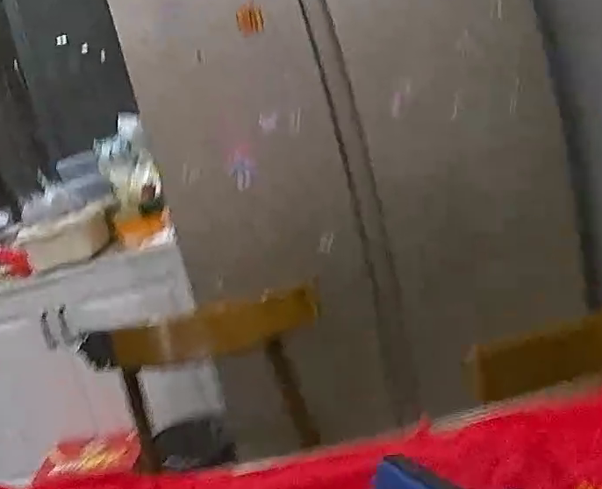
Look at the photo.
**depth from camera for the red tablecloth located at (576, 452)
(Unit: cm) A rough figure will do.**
The camera is 47 cm from the red tablecloth located at (576, 452).

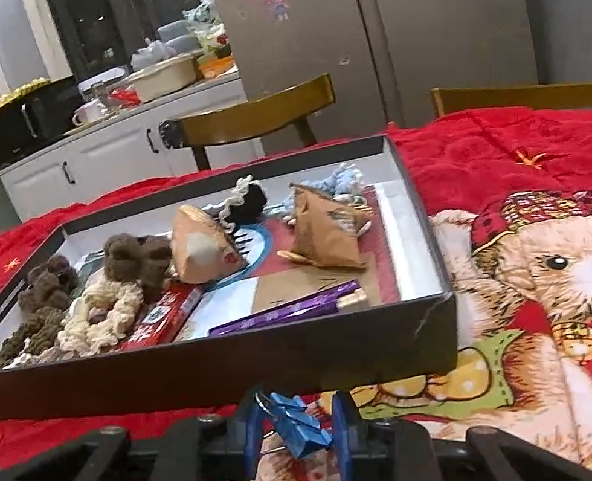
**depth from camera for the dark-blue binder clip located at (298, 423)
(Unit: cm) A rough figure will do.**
The camera is 12 cm from the dark-blue binder clip located at (298, 423).

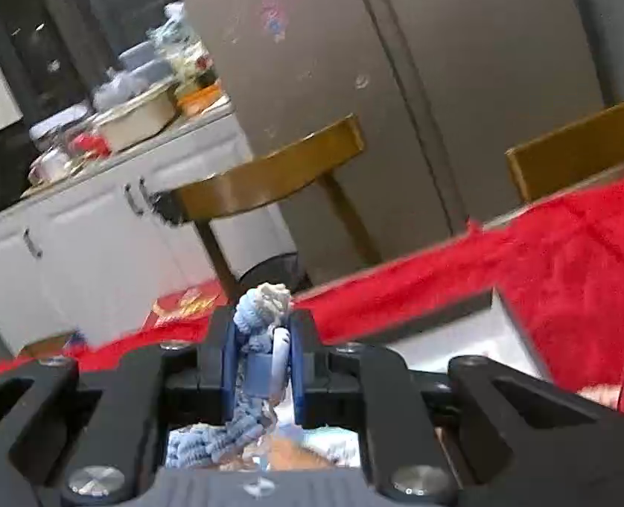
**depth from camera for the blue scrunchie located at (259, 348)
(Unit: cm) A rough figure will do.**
The camera is 13 cm from the blue scrunchie located at (259, 348).

